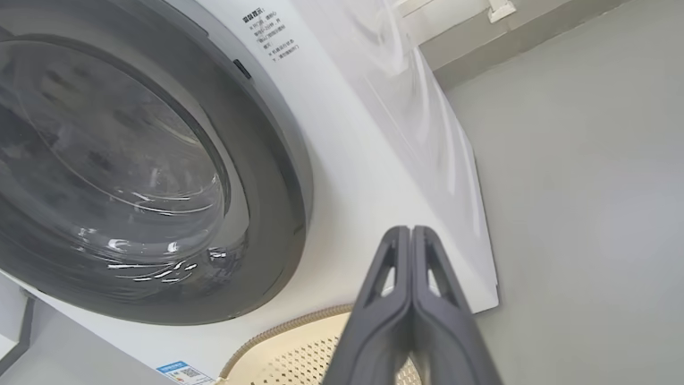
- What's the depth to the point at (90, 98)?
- 45.2 cm
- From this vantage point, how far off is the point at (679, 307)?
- 43.7 cm
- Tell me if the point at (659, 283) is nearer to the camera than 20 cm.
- Nope
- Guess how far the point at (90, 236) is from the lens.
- 58.8 cm
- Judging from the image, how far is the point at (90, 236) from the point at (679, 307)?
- 69.7 cm
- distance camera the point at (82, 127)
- 49.1 cm
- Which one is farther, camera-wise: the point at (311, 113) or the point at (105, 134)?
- The point at (105, 134)
